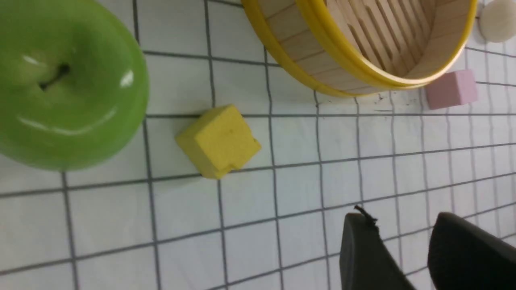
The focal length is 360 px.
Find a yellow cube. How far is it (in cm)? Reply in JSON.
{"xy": [217, 141], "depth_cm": 21.8}
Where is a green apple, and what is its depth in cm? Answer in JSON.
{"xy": [69, 85], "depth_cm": 14.7}
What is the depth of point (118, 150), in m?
0.181
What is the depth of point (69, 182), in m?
0.208
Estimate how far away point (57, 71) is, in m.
0.145
